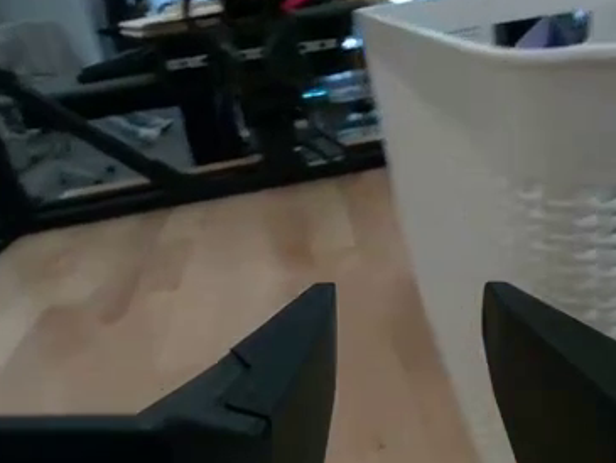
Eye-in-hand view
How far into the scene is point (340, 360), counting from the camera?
38.9 cm.
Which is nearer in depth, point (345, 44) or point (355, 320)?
Point (355, 320).
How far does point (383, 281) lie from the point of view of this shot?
47.2 cm.
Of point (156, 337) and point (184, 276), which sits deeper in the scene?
Point (184, 276).
